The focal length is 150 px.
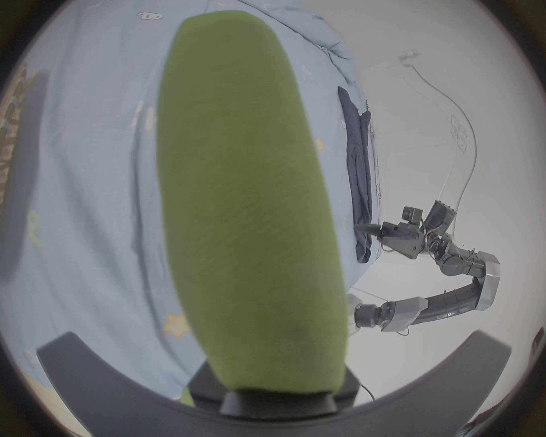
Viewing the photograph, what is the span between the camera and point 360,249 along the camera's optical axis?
19.01 inches

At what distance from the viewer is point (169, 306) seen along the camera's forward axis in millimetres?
135

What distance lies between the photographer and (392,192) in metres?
0.715

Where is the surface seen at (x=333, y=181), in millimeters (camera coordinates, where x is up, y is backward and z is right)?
(100, -371, 165)

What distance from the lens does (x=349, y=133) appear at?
1.475 ft

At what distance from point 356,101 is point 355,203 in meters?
0.653

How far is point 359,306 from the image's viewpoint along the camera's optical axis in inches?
16.35

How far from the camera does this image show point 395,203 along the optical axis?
2.308 feet

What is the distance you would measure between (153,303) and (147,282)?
0.026 meters

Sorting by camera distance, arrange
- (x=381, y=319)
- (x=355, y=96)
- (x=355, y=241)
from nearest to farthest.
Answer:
(x=381, y=319), (x=355, y=241), (x=355, y=96)

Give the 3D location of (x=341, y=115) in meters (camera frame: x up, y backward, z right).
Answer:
(0.370, -0.432, 0.246)

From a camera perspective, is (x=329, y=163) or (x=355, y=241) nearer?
(x=329, y=163)

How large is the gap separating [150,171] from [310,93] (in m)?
0.411

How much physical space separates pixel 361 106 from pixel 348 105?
0.400 m

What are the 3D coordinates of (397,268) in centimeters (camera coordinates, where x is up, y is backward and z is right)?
(-29.9, -68.7, 75.1)

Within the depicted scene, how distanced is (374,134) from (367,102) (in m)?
0.275

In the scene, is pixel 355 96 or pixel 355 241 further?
pixel 355 96

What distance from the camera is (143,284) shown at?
11.8 centimetres

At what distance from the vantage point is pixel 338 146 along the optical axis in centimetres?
39.7

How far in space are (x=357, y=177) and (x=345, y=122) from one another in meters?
0.212

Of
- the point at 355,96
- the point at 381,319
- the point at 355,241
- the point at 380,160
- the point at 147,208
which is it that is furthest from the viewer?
the point at 380,160

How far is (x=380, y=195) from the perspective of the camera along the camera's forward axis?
75.5 cm

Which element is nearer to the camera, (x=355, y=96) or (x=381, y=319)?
(x=381, y=319)
